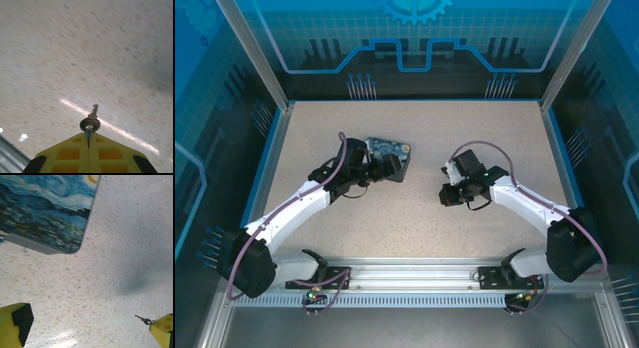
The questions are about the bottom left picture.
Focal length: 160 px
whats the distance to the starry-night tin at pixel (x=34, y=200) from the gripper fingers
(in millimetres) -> 136
